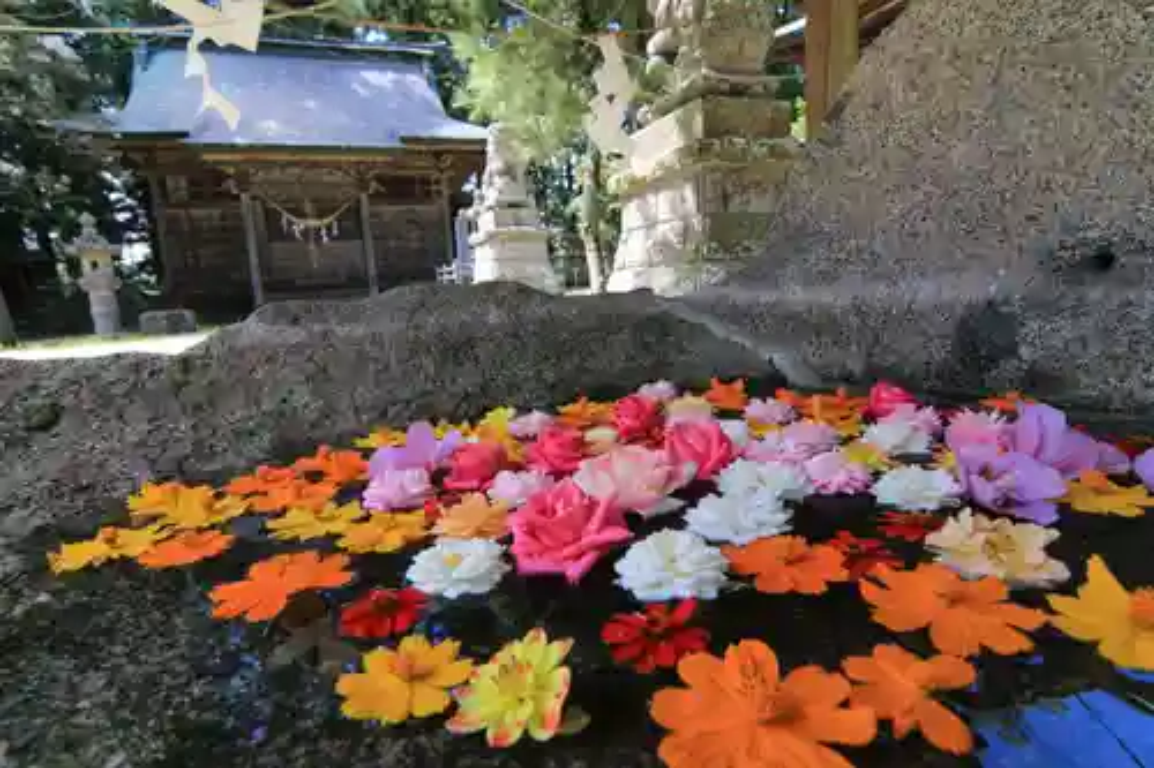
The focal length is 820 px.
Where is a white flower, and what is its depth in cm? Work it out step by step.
Location: (998, 550)
Edges: (928, 536), (1067, 568)
Size in the image = √((1067 − 928)² + (568 − 536)²) = 143 px
Actual size ≈ 6.0 cm
Distance from the camera = focal length × actual size / size in the image = 820 × 6.0 / 143 = 34.4 cm
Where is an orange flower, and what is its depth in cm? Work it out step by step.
Location: (952, 610)
Edges: (862, 586), (1039, 626)
Size in the image = √((1039 − 862)² + (626 − 586)²) = 181 px
Actual size ≈ 6.9 cm
Distance from the camera = focal length × actual size / size in the image = 820 × 6.9 / 181 = 31.3 cm
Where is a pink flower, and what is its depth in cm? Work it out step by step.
Location: (564, 531)
Edges: (511, 547), (622, 520)
Size in the image = √((622 − 511)² + (547 − 520)²) = 114 px
Actual size ≈ 5.1 cm
Distance from the camera = focal length × actual size / size in the image = 820 × 5.1 / 114 = 36.7 cm
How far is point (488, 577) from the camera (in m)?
0.35
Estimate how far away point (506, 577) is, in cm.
36.2
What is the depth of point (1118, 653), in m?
0.29
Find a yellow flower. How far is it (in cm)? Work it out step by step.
Location: (405, 681)
Edges: (342, 704), (469, 660)
Size in the image = √((469 − 342)² + (704 − 660)²) = 134 px
Actual size ≈ 4.6 cm
Distance from the camera = focal length × actual size / size in the image = 820 × 4.6 / 134 = 28.1 cm
